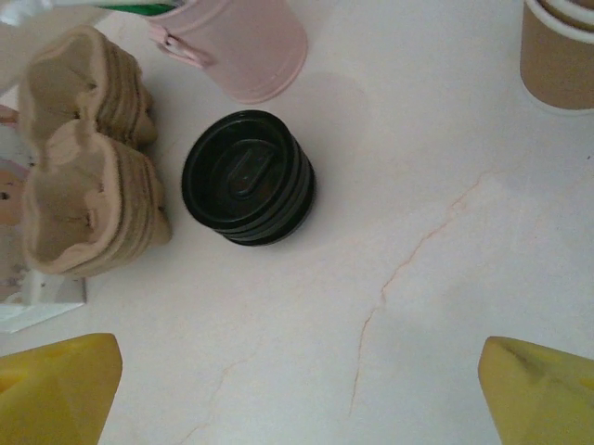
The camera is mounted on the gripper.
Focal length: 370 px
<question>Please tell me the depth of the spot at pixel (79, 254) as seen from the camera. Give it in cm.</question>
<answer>It's roughly 26.5 cm from the lens.</answer>
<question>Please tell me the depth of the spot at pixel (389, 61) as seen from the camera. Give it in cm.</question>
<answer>It's roughly 28.4 cm from the lens.</answer>
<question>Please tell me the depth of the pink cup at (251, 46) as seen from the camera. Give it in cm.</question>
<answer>It's roughly 27.1 cm from the lens.</answer>
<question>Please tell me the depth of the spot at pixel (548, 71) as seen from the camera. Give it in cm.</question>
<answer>It's roughly 18.9 cm from the lens.</answer>
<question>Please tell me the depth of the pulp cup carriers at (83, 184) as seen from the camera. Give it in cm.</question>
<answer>It's roughly 32.0 cm from the lens.</answer>
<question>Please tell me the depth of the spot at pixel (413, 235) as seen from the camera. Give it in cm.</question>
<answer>It's roughly 25.2 cm from the lens.</answer>
